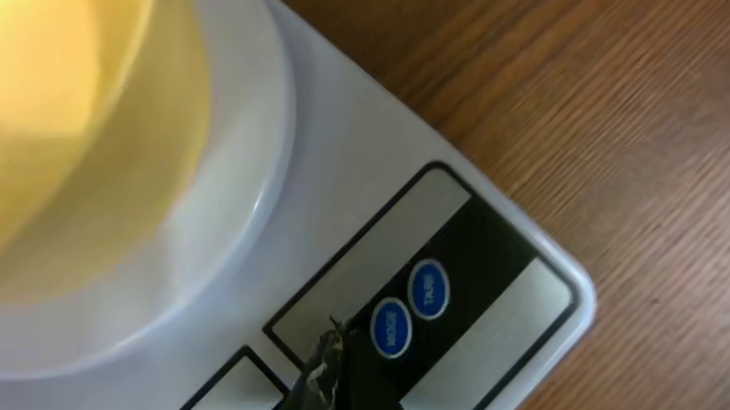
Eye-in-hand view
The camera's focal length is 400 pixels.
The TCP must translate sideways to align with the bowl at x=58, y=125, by 7.9 centimeters left.
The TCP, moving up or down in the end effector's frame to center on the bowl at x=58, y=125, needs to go 4.6 centimeters up.
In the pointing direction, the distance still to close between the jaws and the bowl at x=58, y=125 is 3.6 centimeters.
